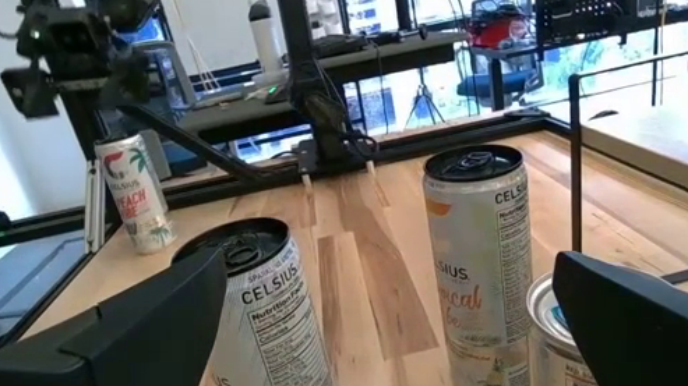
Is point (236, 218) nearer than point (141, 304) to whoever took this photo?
No

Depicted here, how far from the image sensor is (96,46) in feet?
1.861

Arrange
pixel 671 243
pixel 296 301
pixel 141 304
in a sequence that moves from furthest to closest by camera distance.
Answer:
pixel 671 243 > pixel 296 301 > pixel 141 304

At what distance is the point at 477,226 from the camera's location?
0.234 meters

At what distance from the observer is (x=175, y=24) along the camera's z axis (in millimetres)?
3265

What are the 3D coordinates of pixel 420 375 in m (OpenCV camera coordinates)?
(0.055, 0.129, 0.319)

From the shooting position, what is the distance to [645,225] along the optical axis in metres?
0.435

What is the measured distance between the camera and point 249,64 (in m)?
3.400

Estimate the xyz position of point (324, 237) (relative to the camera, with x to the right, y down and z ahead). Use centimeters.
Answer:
(-2.3, 5.5, 55.7)

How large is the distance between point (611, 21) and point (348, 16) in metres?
1.734

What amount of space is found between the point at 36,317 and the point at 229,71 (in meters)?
3.121

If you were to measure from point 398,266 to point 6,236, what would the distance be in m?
0.692

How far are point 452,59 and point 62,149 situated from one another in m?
3.046

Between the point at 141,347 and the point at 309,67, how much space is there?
2.180 feet

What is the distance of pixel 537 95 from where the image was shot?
3051 millimetres

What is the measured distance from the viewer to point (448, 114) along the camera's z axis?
11.367ft

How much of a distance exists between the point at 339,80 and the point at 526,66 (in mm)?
2248

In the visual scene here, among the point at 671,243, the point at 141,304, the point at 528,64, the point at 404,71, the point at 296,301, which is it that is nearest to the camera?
the point at 141,304

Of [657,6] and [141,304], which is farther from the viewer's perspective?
[657,6]

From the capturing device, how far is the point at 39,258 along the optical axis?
2.440 feet

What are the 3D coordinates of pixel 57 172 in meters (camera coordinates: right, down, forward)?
(-2.033, -0.150, 3.264)

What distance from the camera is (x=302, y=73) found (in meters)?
0.700

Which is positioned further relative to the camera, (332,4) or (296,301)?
(332,4)
